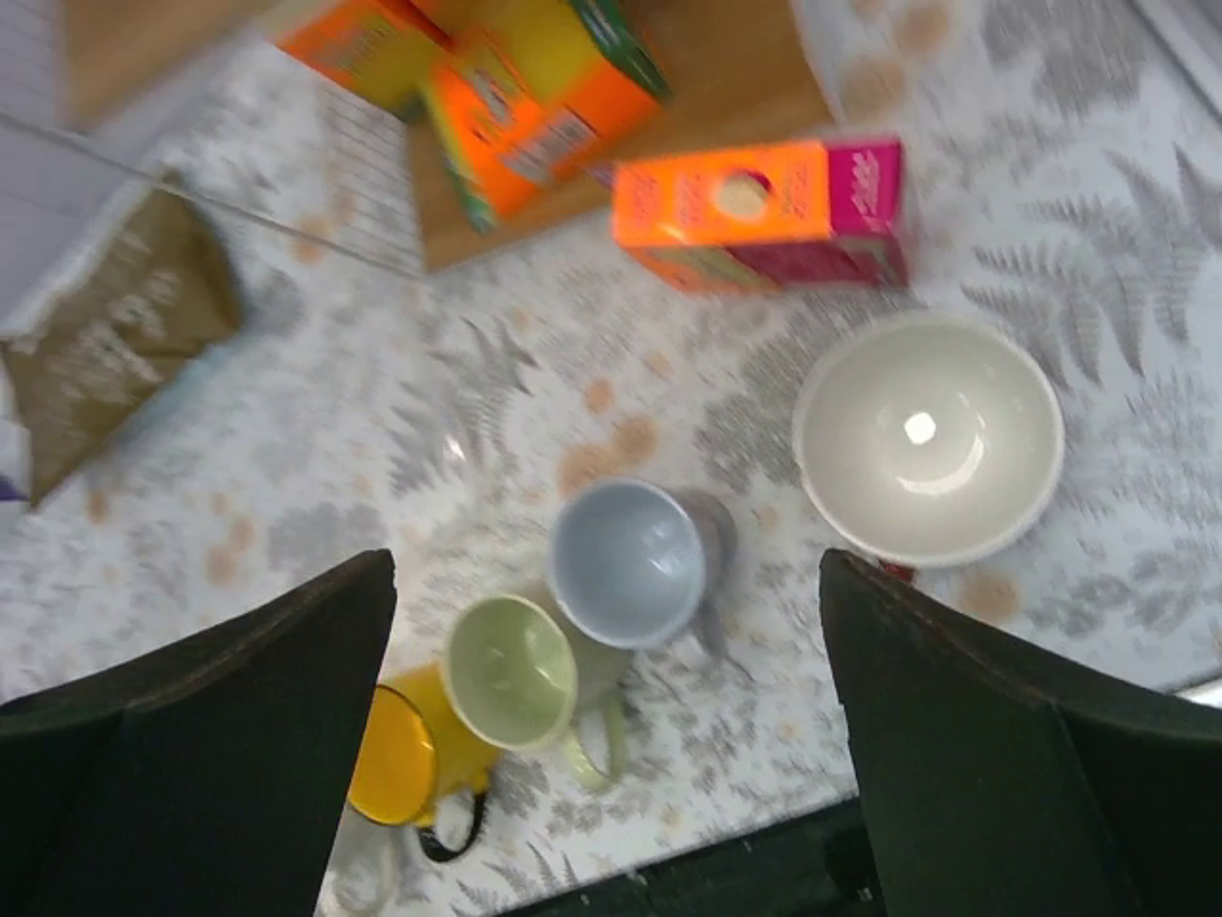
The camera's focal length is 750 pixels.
In camera coordinates, the mug near (524, 673) has a depth of 48.0 cm.
The maximum extent of the orange box near (783, 214) is roughly 13.2 cm.
The straight-line distance between the orange box near (783, 214) and the mug near (524, 673) is 31.4 cm.
